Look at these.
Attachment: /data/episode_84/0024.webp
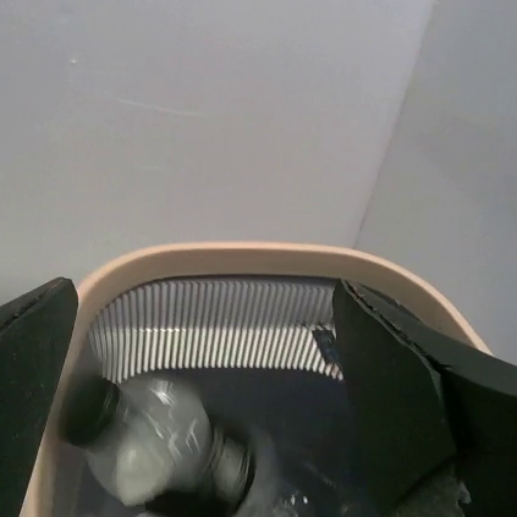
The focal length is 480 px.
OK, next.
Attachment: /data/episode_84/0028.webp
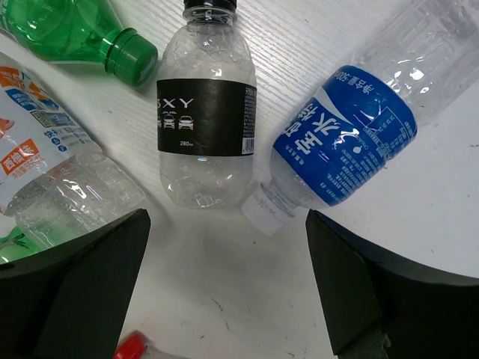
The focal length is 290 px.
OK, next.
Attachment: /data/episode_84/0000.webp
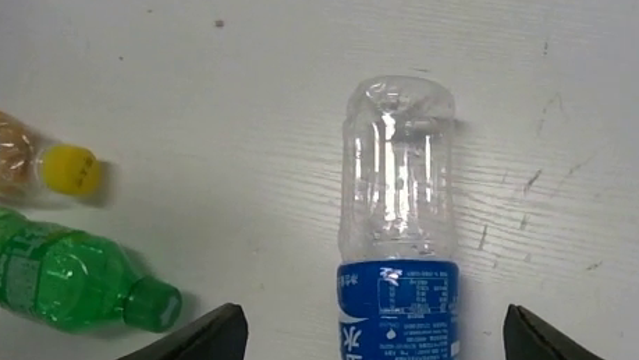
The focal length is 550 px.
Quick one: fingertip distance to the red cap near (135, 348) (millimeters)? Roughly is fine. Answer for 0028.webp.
roughly 179 mm

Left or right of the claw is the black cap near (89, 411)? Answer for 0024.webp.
Left for the black cap near (89, 411).

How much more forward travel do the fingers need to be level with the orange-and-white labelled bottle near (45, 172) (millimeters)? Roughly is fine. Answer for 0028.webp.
30 mm ahead.

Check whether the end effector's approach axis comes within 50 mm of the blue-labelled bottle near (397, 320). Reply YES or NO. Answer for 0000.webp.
NO.

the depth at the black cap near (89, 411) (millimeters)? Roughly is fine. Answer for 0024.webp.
Close to 257 mm.

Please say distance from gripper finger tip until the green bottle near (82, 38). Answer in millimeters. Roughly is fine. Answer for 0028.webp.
Distance is 135 mm.

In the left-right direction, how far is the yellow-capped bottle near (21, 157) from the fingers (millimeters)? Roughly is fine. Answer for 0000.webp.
My estimate is 235 mm to the left.

